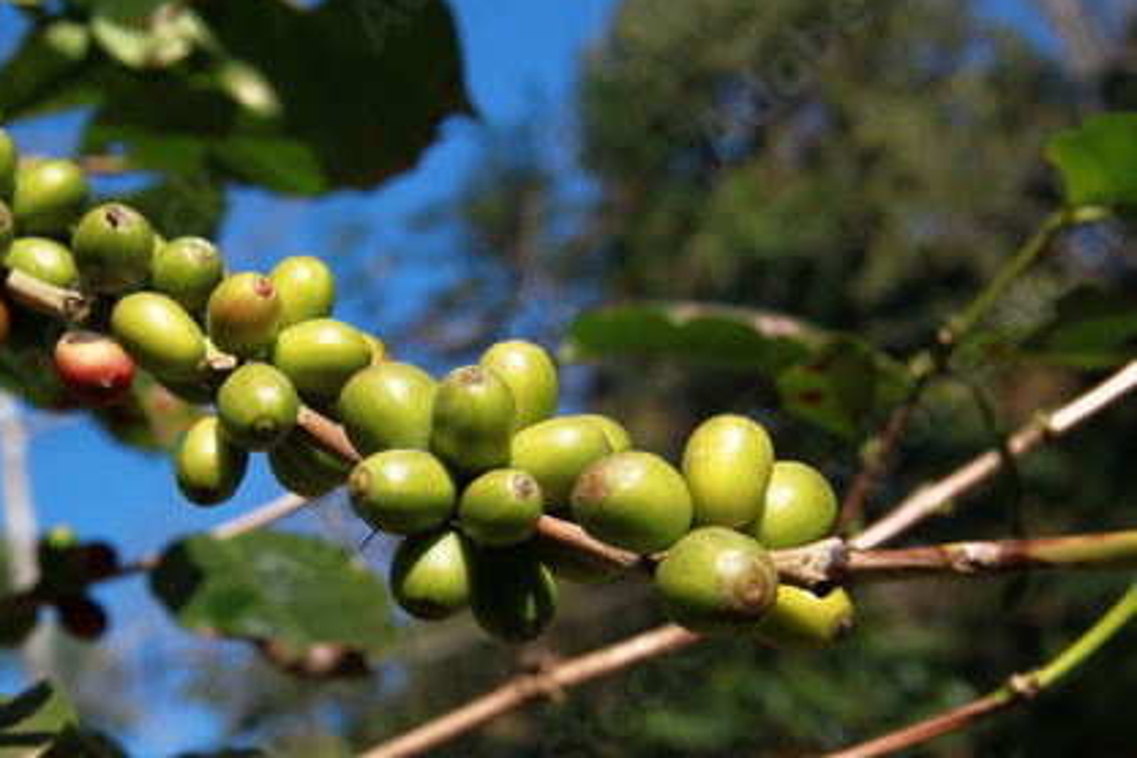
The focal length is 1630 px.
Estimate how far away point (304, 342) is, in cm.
22.8
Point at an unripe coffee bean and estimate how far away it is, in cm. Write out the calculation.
Pixel: (633, 503)
Endpoints: (573, 489), (691, 516)
Size in pixels = sqrt((691 - 573)^2 + (516 - 489)^2) = 121 px
True size: about 1.5 cm
Distance = focal length * true size / size in pixels = 1630 * 1.5 / 121 = 20.2 cm
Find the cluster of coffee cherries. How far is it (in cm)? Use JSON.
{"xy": [336, 372], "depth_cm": 22.8}
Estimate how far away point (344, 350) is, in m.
0.23
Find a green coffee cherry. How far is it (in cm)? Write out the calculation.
Pixel: (715, 582)
Endpoints: (655, 576), (775, 590)
Size in pixels = sqrt((775 - 655)^2 + (590 - 576)^2) = 121 px
True size: about 1.4 cm
Distance = focal length * true size / size in pixels = 1630 * 1.4 / 121 = 18.9 cm
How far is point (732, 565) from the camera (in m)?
0.19
